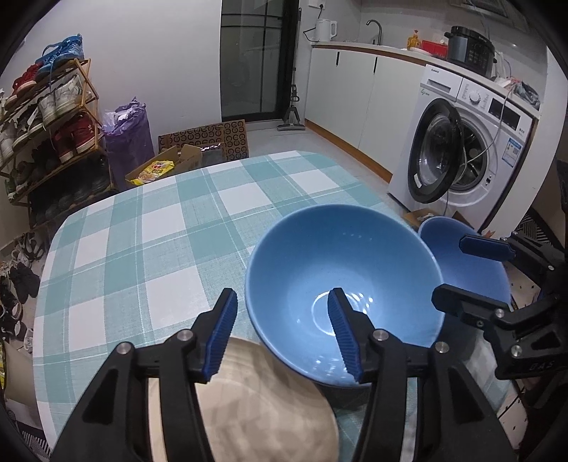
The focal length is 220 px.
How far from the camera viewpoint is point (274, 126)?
188.7 cm

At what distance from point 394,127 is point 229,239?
130.4cm

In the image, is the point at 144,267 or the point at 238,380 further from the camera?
the point at 144,267

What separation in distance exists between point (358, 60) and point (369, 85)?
227mm

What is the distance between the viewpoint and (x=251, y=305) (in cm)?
14.8

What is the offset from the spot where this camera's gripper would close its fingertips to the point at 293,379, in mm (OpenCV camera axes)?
(9, 92, 33)

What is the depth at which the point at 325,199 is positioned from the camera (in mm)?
394

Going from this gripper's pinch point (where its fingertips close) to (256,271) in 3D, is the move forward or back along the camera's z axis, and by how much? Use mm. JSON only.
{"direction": "forward", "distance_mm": 45}

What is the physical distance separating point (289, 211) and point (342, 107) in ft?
5.012

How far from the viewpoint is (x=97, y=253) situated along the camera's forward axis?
0.267 meters

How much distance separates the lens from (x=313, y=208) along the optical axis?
215mm

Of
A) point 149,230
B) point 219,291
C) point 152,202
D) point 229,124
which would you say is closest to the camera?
point 219,291

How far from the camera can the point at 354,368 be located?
0.067 metres

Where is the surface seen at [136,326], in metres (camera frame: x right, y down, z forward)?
(-0.177, 0.108, 0.204)

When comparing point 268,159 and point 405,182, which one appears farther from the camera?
point 405,182

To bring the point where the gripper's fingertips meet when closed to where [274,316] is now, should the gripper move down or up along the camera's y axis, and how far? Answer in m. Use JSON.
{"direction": "down", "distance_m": 0.032}

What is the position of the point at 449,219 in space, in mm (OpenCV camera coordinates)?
(239, -25, 245)

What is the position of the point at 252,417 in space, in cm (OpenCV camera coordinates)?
(-2.8, 16.9, 15.0)

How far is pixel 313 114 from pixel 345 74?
0.588 meters

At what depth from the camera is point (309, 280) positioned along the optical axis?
22.7 centimetres

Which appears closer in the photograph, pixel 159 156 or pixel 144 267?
pixel 144 267

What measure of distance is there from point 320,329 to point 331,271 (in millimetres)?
66

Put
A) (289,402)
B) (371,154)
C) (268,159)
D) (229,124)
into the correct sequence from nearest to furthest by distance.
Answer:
(289,402), (268,159), (229,124), (371,154)

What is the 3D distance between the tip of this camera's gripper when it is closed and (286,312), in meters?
0.073

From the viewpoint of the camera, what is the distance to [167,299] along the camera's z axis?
236mm

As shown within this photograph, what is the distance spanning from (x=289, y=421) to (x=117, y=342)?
212 mm

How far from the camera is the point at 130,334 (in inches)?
7.64
